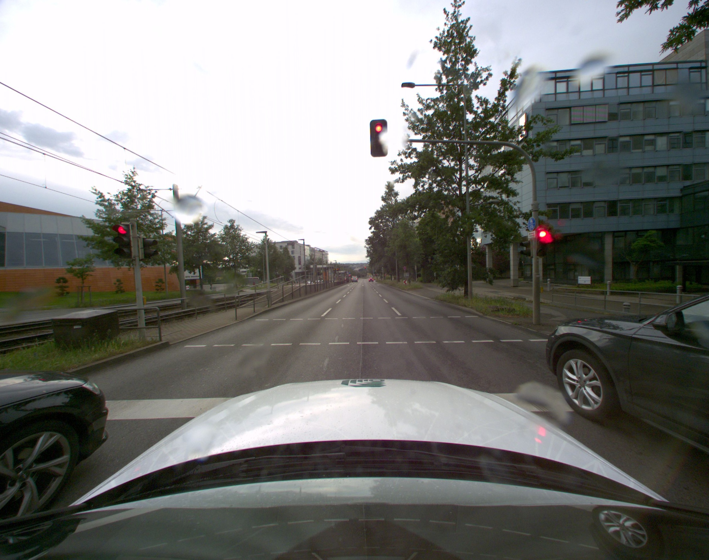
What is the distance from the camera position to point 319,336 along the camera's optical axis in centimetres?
737

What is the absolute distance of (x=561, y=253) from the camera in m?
34.3

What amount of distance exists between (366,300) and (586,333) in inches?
640

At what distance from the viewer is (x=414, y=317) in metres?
10.3

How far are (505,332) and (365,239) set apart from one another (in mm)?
40663

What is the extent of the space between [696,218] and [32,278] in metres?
76.9

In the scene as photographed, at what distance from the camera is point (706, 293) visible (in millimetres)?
2021

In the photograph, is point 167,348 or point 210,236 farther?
point 210,236

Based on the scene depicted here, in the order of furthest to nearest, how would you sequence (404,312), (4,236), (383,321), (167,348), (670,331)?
(4,236) > (404,312) > (383,321) > (167,348) > (670,331)

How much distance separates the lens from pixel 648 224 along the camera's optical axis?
28.7m

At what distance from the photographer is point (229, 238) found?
5177 centimetres

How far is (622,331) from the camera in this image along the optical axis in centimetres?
244

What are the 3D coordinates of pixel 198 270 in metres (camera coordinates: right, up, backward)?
(-25.23, 1.32, -41.72)

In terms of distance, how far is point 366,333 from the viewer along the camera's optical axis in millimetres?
7613

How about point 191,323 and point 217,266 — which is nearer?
point 191,323

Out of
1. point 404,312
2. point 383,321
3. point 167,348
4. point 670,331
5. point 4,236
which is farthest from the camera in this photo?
point 4,236

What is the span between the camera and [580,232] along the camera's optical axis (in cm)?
3065

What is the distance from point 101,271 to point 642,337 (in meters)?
54.7

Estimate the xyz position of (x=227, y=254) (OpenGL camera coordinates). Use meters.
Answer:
(-24.80, 4.39, -49.83)

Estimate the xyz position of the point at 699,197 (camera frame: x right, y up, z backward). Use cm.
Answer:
(3438, 811, -2685)

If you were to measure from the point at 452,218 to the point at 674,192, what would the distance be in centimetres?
2994

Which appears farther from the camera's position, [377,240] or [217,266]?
[217,266]

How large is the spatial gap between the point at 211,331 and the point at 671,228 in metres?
44.5
